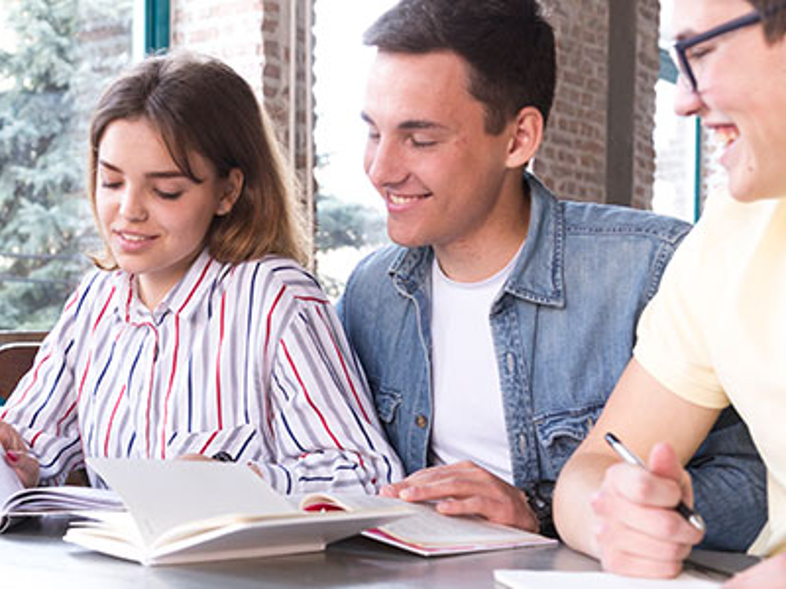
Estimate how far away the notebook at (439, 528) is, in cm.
153.4
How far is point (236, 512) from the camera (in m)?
1.436
